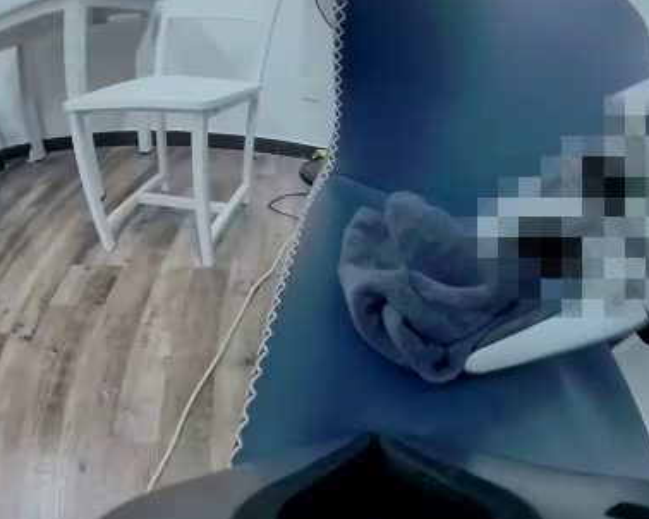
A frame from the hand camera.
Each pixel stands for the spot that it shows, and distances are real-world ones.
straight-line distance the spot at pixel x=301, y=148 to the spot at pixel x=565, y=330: 152.4 cm
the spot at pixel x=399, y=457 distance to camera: 7.2 cm
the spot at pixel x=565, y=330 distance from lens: 8.0 cm
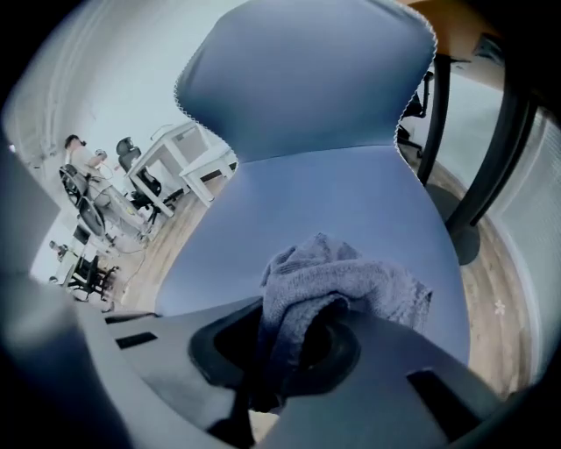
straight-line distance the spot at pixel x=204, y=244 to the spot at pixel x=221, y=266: 6.1 cm
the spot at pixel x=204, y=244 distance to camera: 19.4 cm
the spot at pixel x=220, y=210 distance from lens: 23.6 cm
